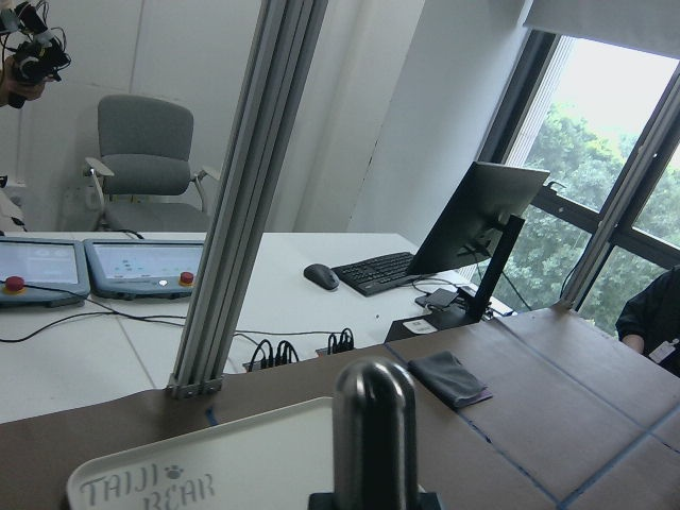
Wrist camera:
| depth separation the point at (2, 271) to the point at (317, 309) (m) | 0.29 |
| depth separation the point at (377, 342) to the point at (151, 34) (m) | 1.04 |
| depth separation the point at (235, 492) to the point at (401, 52) (m) | 1.77 |
| range the point at (2, 271) to the point at (377, 342) (m) | 0.78 |
| distance from camera to the point at (112, 140) (m) | 2.14 |
| the point at (112, 140) to the point at (235, 492) dist (m) | 1.97 |
